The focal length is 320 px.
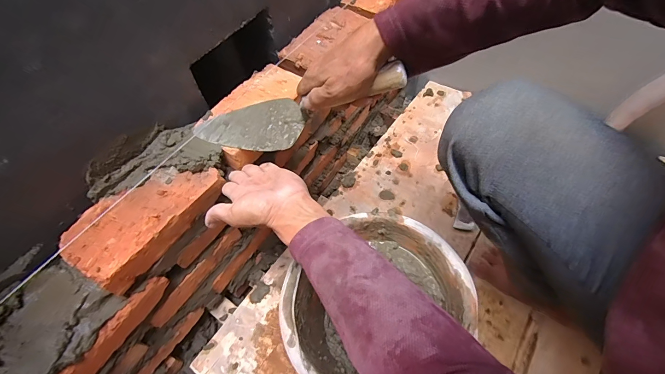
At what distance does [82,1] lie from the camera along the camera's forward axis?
0.32 meters

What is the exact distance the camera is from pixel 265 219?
345 mm

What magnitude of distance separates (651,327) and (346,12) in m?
0.64

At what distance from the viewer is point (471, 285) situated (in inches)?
16.61

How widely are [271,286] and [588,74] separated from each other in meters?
0.76

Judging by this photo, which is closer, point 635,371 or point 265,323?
point 635,371

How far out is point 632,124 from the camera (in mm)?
659

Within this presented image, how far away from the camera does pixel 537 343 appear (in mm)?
534

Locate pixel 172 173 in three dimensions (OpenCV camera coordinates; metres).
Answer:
(-0.216, -0.018, 0.437)

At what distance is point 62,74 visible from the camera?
0.33 metres

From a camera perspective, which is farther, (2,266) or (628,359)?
(2,266)

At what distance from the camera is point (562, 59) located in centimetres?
64.9

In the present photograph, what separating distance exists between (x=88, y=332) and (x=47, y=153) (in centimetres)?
21.3

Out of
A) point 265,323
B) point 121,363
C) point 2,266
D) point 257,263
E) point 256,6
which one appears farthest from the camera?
point 257,263

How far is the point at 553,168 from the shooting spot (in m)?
0.29

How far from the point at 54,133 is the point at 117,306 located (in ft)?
0.71

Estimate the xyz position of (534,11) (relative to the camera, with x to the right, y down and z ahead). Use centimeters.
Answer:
(18.9, -16.4, 30.3)

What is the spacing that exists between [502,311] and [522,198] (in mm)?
348

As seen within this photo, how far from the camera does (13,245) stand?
14.67 inches

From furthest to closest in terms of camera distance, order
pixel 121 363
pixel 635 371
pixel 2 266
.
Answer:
pixel 121 363, pixel 2 266, pixel 635 371

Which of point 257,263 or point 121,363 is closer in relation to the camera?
point 121,363

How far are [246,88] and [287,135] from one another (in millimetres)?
139

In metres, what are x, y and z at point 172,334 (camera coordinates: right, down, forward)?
(-0.257, 0.237, 0.520)
